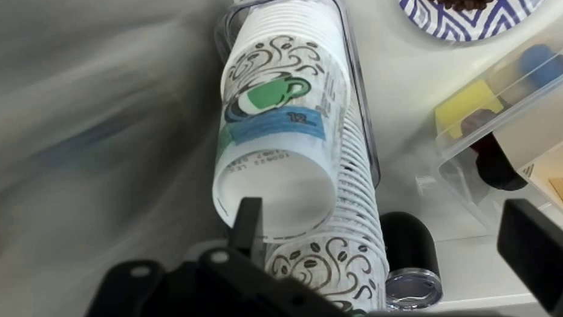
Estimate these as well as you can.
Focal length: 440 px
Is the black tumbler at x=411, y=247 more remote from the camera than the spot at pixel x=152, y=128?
Yes
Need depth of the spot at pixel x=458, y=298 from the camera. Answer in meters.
0.601 meters from the camera.
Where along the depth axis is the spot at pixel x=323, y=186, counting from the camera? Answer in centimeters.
Estimated at 20.8 centimeters.
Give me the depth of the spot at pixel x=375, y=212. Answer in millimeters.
Estimated at 338 millimeters.
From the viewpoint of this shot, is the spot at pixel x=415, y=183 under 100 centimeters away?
Yes
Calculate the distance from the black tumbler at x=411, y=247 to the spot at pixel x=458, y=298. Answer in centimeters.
Estimated: 12.7 centimeters.
